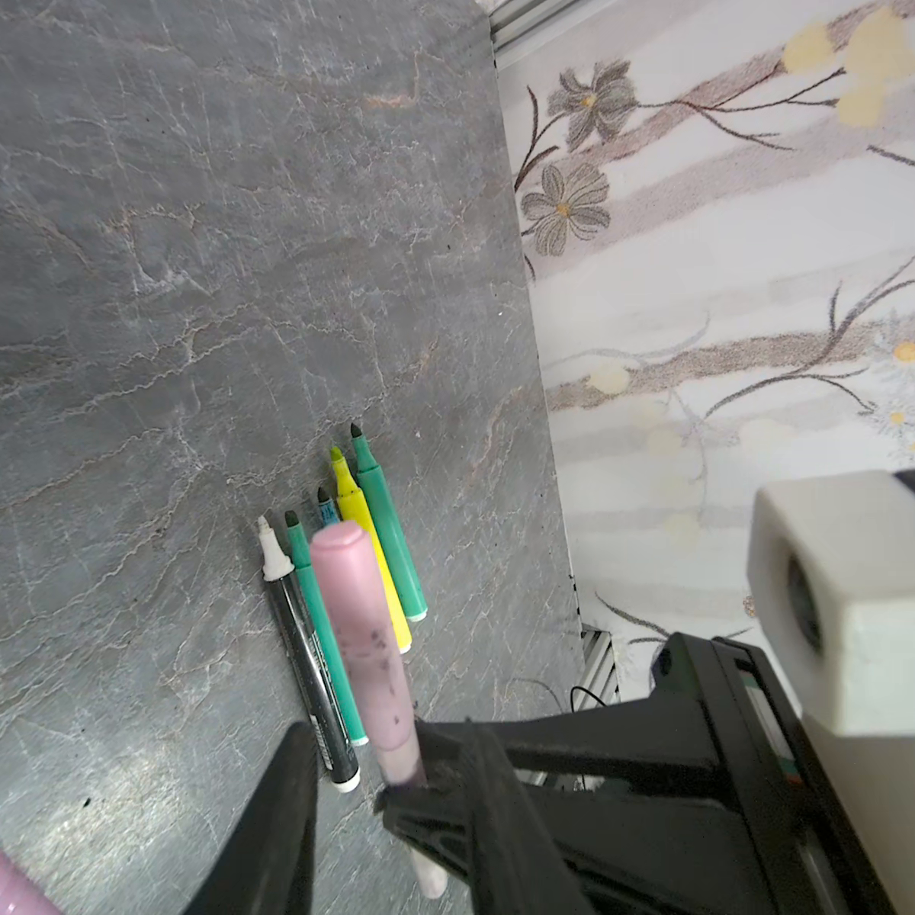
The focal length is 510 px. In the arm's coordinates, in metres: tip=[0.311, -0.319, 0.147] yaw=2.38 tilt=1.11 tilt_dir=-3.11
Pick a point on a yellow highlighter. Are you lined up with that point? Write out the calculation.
Yellow highlighter: at (348, 497)
Where the gripper would land if it went straight down: (59, 675)
Offset right in the picture ≈ 0.130 m
Offset up in the picture ≈ 0.069 m
Picture right, in the arm's axes = (cos(yaw), sin(yaw)) = (cos(2.38), sin(2.38)) = (-0.724, 0.690)
Picture up, in the arm's axes = (-sin(yaw), cos(yaw)) = (-0.690, -0.724)
Move = offset right · picture right + offset up · picture up = 0.130 · (-0.724, 0.690) + 0.069 · (-0.690, -0.724) = (-0.142, 0.040) m
New position = tip + move = (0.311, -0.319) + (-0.142, 0.040) = (0.169, -0.279) m
Distance to move = √((-0.142)² + 0.040²) = 0.148 m
Lined up (within 0.02 m)? 0.148 ≥ 0.02, so no
